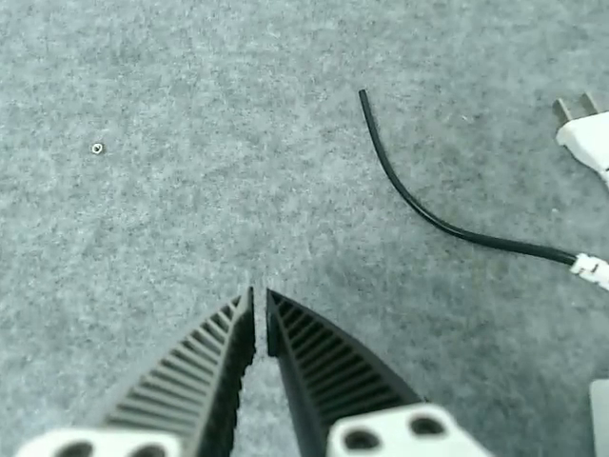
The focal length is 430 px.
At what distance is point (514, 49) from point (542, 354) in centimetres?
12.2

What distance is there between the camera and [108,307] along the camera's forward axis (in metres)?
0.187

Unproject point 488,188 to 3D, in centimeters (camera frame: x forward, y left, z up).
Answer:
(17.4, -7.7, 1.4)

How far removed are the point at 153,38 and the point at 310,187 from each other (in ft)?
0.324

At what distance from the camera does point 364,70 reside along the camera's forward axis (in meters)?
0.185

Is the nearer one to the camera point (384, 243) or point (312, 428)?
point (312, 428)

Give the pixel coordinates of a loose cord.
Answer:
[419, 205]

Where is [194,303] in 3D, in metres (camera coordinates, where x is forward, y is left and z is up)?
(0.182, 0.043, -0.033)

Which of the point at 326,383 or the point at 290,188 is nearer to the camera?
the point at 326,383

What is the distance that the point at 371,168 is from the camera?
181 millimetres

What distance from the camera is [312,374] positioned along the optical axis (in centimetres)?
8.9

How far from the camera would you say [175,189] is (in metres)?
0.188

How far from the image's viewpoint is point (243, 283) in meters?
0.180

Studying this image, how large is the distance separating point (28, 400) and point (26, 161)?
104mm

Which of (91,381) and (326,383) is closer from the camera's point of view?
(326,383)

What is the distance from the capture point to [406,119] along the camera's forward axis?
7.17 inches

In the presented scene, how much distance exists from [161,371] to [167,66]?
0.150 metres

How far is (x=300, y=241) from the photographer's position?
0.593ft
